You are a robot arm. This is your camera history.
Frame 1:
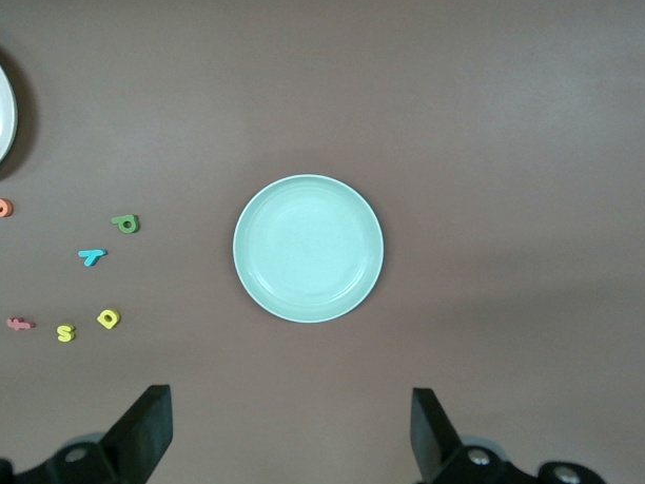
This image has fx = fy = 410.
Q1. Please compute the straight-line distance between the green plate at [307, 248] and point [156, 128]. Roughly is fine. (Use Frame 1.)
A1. 257 mm

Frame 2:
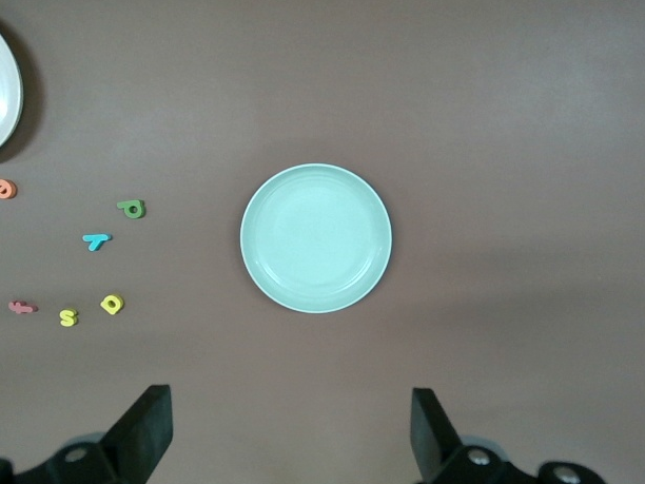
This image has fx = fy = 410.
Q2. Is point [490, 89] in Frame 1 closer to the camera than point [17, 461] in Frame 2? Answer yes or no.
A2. Yes

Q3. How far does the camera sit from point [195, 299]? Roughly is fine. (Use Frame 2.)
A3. 576 mm

